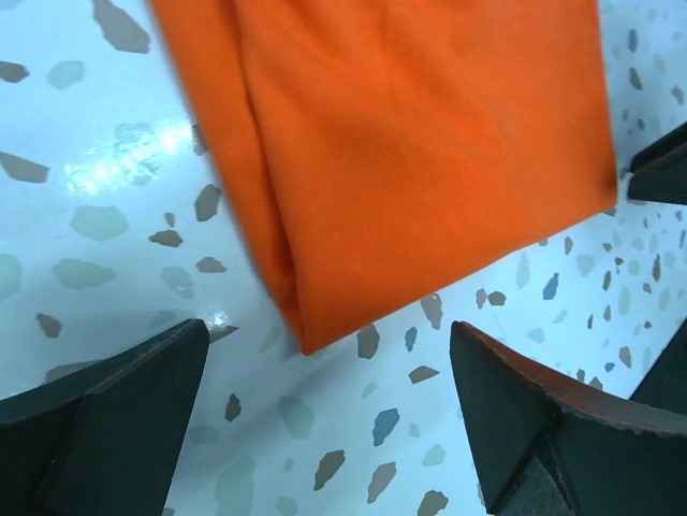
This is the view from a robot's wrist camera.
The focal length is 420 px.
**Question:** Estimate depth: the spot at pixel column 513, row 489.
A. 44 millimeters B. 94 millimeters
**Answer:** B

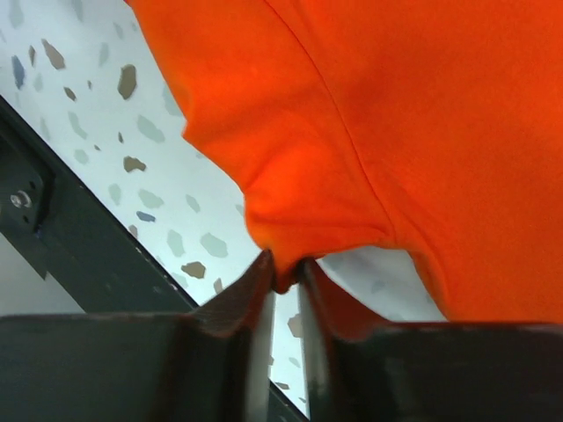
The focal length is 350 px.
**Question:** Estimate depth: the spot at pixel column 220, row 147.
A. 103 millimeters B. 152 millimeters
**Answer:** B

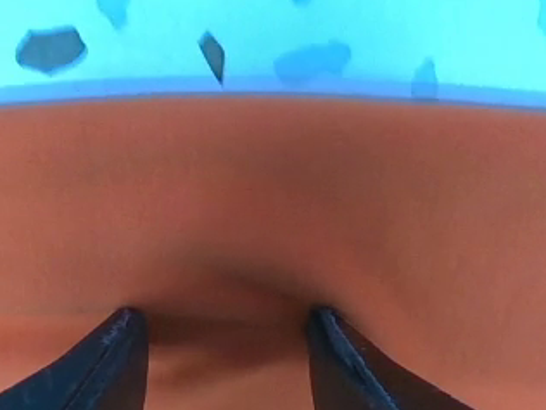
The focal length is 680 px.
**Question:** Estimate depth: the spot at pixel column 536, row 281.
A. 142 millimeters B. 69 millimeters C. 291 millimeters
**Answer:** A

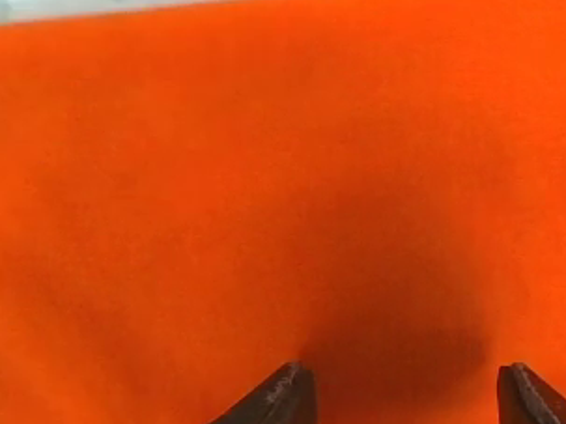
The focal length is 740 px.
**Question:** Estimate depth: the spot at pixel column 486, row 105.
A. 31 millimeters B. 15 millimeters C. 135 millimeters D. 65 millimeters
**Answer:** C

